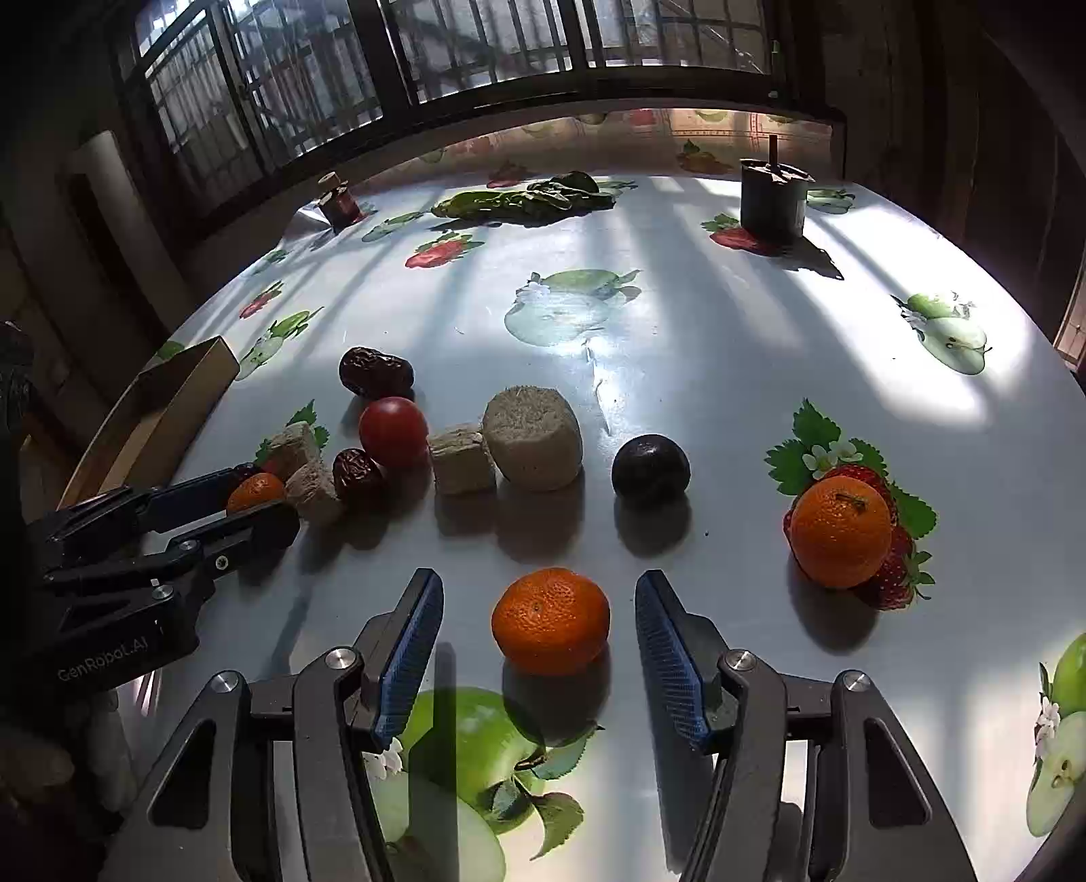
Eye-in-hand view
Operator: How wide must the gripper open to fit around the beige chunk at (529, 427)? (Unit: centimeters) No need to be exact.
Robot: Roughly 3 centimeters.
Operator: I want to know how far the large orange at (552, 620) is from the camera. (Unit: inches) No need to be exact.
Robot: 4 inches from the camera.
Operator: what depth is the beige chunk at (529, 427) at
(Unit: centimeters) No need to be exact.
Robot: That's 14 centimeters.
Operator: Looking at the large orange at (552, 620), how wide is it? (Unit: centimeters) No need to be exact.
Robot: 3 centimeters wide.
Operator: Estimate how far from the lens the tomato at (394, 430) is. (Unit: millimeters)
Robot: Approximately 159 millimeters.
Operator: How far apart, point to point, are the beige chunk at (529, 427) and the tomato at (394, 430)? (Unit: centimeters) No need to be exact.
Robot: approx 6 centimeters
